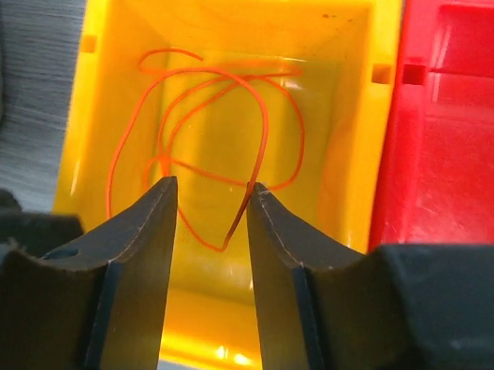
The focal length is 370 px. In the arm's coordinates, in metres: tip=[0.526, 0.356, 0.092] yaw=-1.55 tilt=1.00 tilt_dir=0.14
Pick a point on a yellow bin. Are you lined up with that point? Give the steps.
Yellow bin: at (330, 25)
Where the gripper would land if lowered vertically: (231, 191)
Error right in the image ≈ 0.049 m
Error up in the image ≈ 0.067 m
Image right, in the arm's axes = (cos(yaw), sin(yaw)) = (cos(-1.55), sin(-1.55)) = (0.021, -1.000)
Image up, in the arm's axes = (-sin(yaw), cos(yaw)) = (1.000, 0.021)
Move = error right × image right + error up × image up = 0.049 × (0.021, -1.000) + 0.067 × (1.000, 0.021) = (0.068, -0.048) m
Goal = tip + move = (0.526, 0.356) + (0.068, -0.048) = (0.594, 0.308) m
Length of the move = √(0.068² + (-0.048)²) = 0.083 m
Lined up (within 0.02 m)? 0.083 ≥ 0.02, so no
